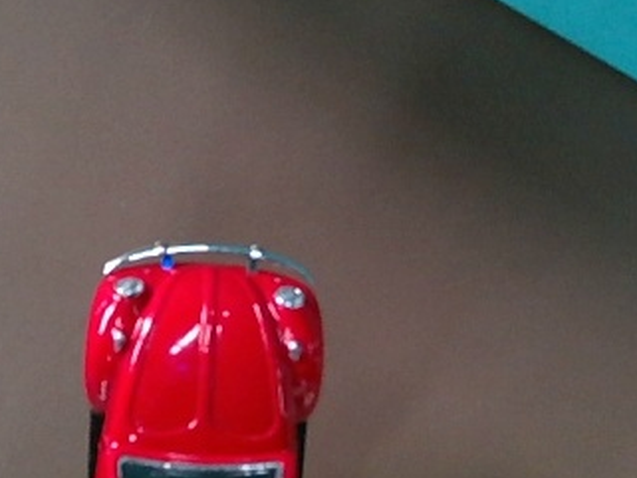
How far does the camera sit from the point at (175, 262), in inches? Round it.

~5 inches

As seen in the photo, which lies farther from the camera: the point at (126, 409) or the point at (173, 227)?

The point at (173, 227)

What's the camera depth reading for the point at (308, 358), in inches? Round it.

~5 inches

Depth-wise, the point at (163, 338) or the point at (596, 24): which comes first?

The point at (163, 338)

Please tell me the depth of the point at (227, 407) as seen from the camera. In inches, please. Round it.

~5 inches

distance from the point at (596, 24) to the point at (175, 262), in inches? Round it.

~5 inches

